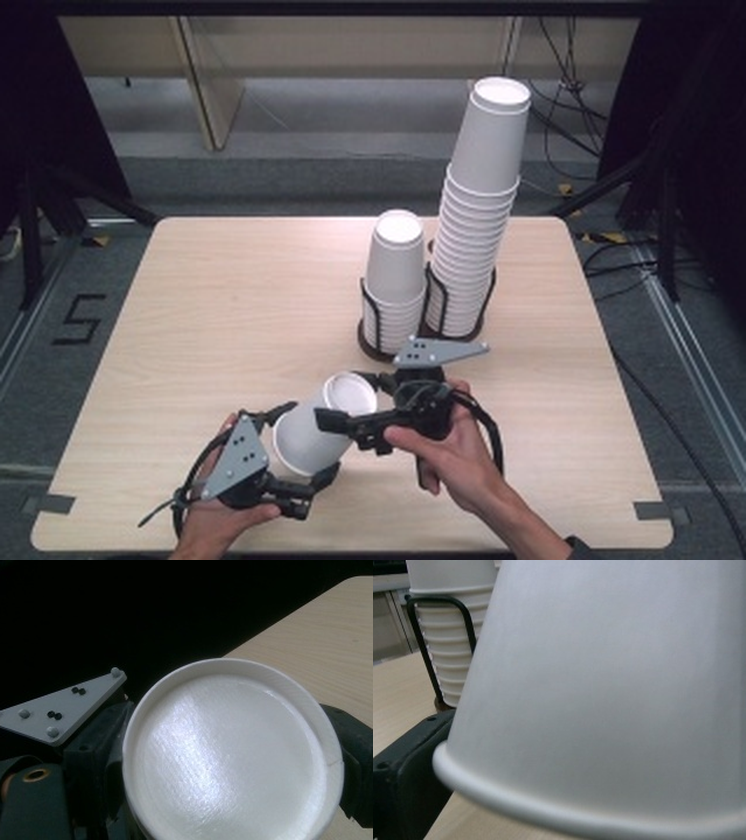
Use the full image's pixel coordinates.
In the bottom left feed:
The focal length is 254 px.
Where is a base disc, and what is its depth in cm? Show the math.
Location: (232, 753)
Edges: (123, 748), (339, 748)
Apparent size = 339 - 123 = 216 px
Physical size: about 6.3 cm
Depth = focal length * physical size / apparent size = 254 * 6.3 / 216 = 7.4 cm
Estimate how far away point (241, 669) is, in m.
0.088
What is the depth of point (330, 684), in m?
0.337
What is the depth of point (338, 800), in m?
0.067
